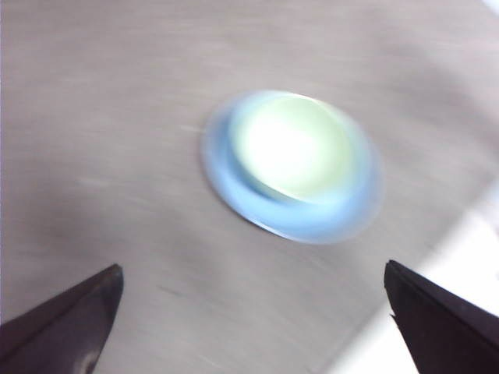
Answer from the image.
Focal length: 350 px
Does the bowl @ x=295, y=145 lie left or right of the jaws? Reply in plain English. Answer: Confirmed: right.
you're the gripper. is the plate @ x=234, y=179 less than 10 centimeters from your fingertips? (Y/N) Answer: N.
Along the gripper's pointing direction, would the bowl @ x=295, y=145 lie beyond a 41 centimeters advance? (Y/N) Answer: N.
